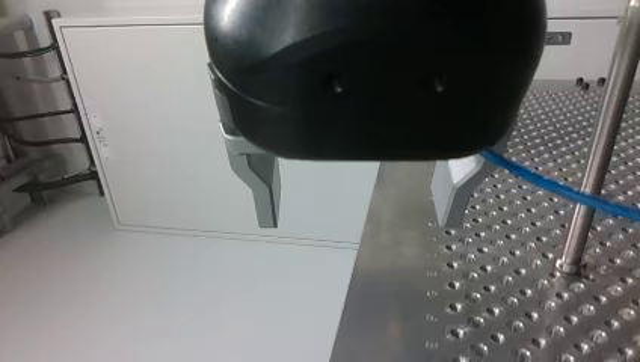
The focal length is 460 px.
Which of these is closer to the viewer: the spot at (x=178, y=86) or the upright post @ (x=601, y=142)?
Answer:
the upright post @ (x=601, y=142)
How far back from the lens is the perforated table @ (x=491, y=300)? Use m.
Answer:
0.26 meters
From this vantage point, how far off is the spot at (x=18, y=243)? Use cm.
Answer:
157 centimeters
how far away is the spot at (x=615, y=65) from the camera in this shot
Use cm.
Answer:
23 centimeters
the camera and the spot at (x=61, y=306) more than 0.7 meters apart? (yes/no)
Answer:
yes
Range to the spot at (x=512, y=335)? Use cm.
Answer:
24 centimeters
